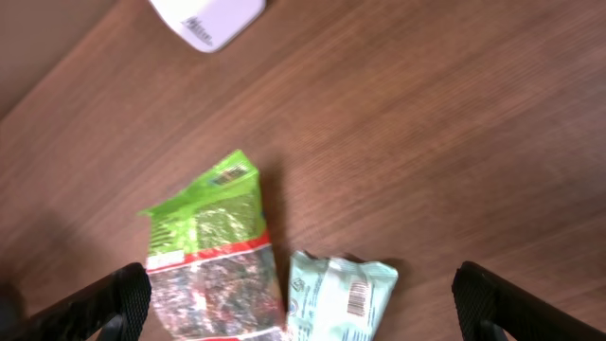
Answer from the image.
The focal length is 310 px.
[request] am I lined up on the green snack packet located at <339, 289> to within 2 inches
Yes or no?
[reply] No
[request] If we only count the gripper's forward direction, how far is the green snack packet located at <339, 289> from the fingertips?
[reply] Approx. 100 millimetres
